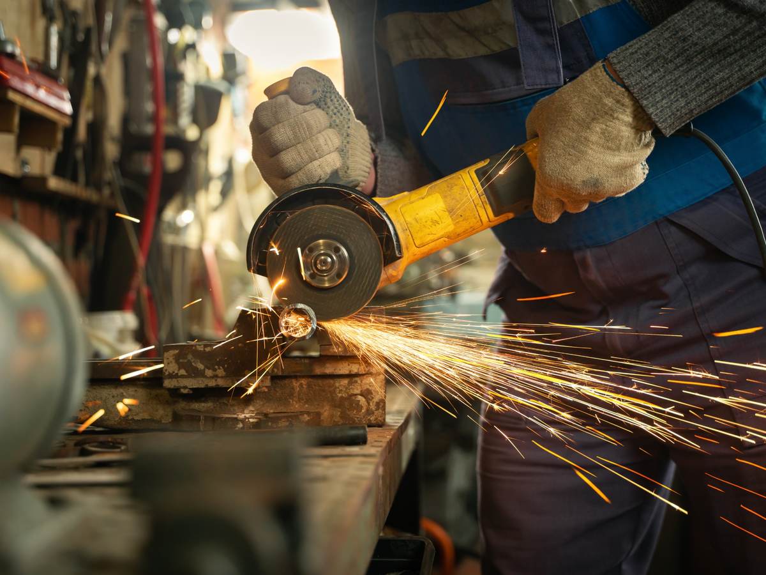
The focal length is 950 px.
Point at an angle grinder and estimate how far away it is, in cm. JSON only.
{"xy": [378, 232], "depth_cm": 99.7}
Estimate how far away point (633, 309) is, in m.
1.09
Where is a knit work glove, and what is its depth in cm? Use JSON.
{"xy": [587, 143], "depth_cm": 95.5}
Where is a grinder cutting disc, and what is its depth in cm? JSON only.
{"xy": [325, 260], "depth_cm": 96.6}
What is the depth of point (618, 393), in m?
1.13
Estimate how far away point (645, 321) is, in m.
1.08
